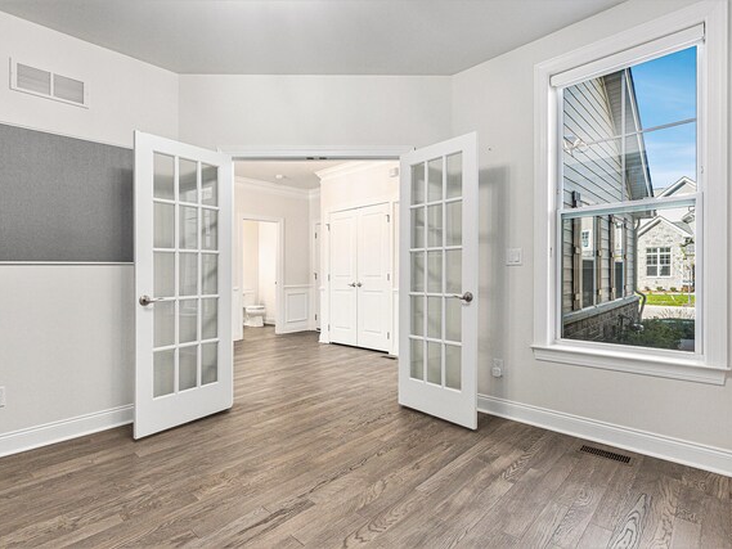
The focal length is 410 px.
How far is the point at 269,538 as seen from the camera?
1.68m

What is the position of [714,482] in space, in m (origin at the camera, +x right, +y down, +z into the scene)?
(1.79, 1.07, 2.09)

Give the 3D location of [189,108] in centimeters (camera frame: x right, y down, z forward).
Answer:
(-142, -133, 329)

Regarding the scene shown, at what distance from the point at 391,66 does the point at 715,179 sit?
7.41ft

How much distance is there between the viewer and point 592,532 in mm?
1723

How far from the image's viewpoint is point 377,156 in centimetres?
337

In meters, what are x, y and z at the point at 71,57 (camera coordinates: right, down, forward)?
(-1.98, -1.46, 2.76)

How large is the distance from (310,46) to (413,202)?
135 centimetres

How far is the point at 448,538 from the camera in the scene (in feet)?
5.55

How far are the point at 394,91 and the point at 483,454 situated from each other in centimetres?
278

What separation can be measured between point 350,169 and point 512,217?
136 inches

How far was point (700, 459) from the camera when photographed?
7.36ft

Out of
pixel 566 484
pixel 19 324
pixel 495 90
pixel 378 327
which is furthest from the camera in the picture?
pixel 378 327

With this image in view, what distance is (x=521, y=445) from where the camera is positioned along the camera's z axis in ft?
8.45

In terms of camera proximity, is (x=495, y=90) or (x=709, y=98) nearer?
(x=709, y=98)

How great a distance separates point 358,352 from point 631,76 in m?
4.23

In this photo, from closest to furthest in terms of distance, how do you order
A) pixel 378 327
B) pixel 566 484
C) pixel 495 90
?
pixel 566 484, pixel 495 90, pixel 378 327

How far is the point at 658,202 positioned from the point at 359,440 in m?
2.35

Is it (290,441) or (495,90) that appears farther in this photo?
(495,90)

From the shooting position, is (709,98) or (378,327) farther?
(378,327)

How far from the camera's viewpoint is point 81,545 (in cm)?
164

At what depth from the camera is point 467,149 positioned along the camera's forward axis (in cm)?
285

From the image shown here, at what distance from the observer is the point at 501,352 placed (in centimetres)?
312
